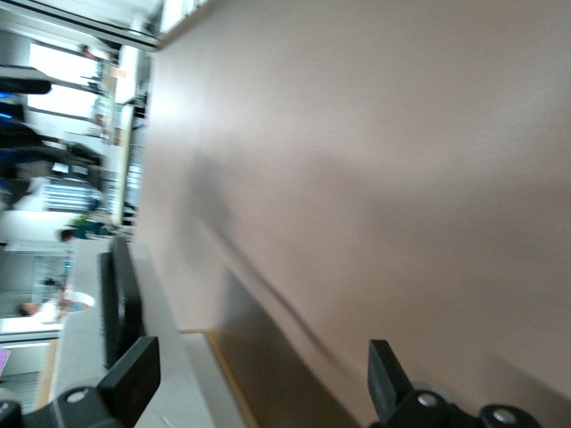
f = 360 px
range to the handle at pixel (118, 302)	0.265 m
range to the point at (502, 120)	0.171 m
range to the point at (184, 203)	0.739 m
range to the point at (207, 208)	0.594 m
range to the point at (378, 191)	0.242 m
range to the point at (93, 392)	0.109 m
